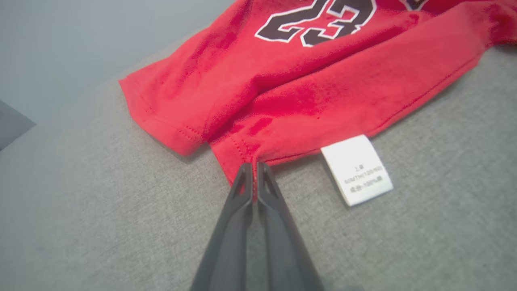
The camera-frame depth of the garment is 13.3cm.
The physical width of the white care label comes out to 2.5cm.
